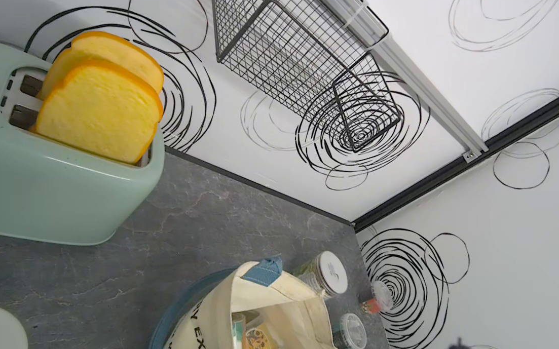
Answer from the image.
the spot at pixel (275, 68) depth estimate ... 0.620 m
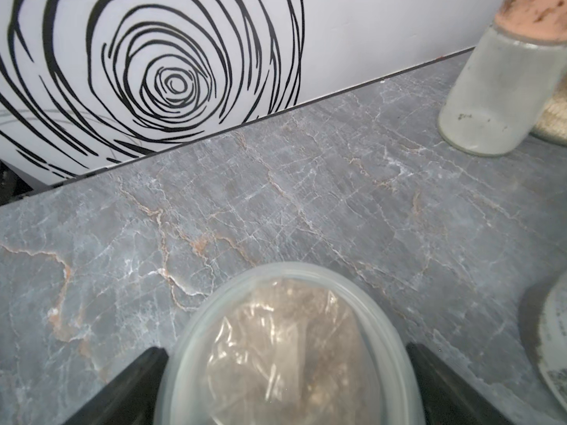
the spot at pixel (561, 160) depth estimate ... 0.202 m
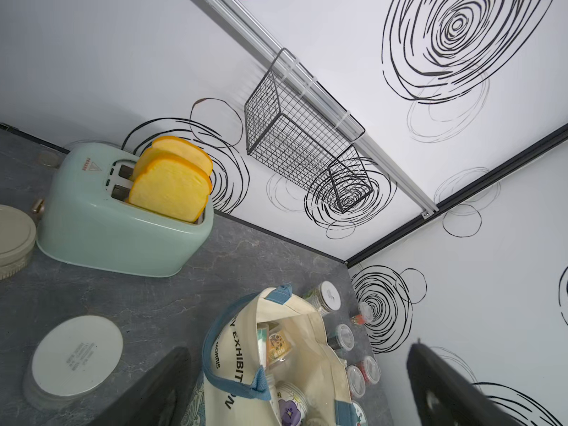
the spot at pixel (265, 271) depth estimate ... 0.706 m
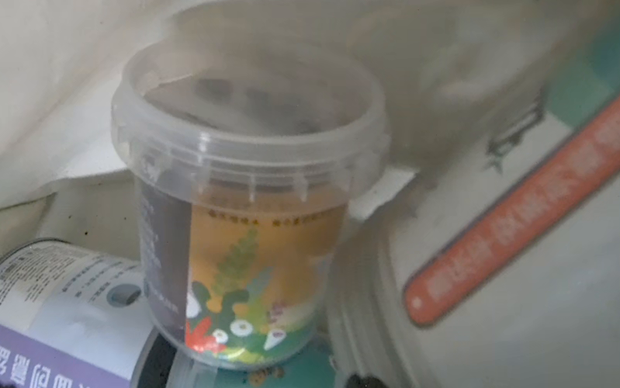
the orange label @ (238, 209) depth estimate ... 0.113 m
